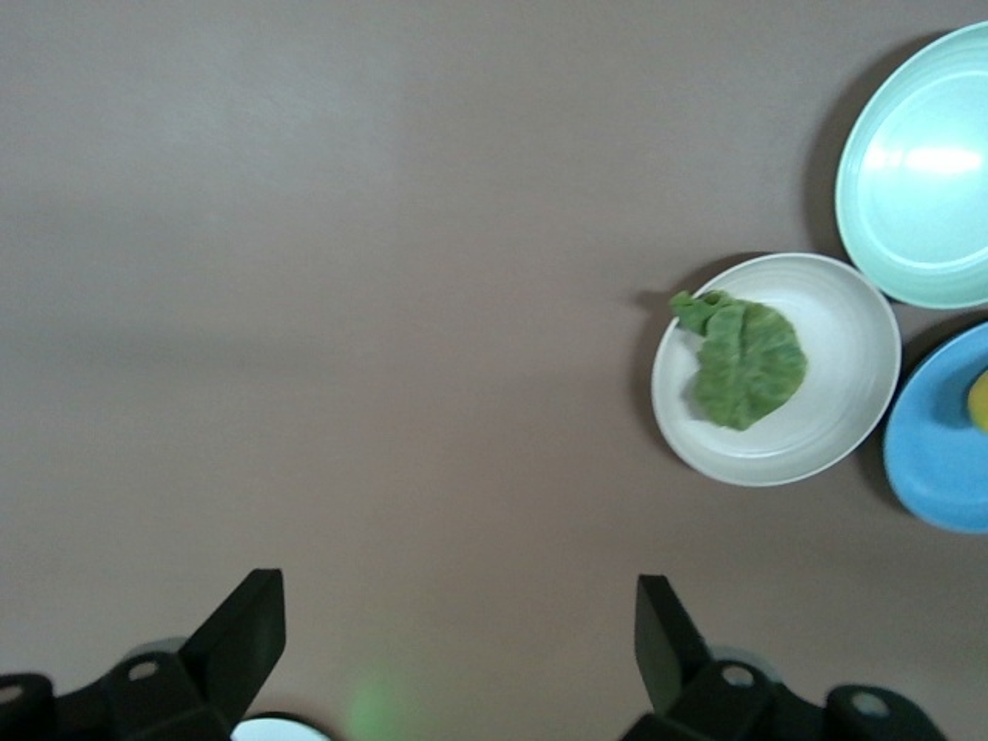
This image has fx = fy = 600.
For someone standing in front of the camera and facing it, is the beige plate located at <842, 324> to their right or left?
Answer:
left
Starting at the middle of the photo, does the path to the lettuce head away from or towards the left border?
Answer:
away from
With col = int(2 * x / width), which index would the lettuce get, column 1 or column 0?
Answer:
column 1
